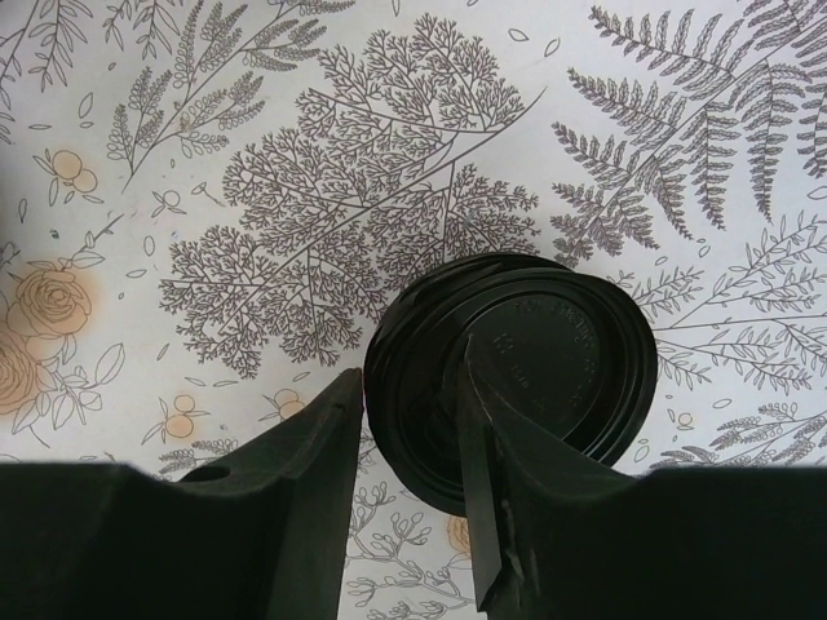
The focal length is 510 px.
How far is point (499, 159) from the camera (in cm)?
18.1
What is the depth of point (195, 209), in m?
0.182
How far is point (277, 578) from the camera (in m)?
0.061
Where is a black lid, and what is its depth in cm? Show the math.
Position in the image: (570, 339)
Edges: (369, 417), (646, 325)
Span in pixels = sqrt((646 - 369)**2 + (417 - 325)**2) = 292 px
Physical span ~ 9.9 cm
Distance from the camera = focal length * physical span / span in pixels = 510 * 9.9 / 292 = 17.3 cm
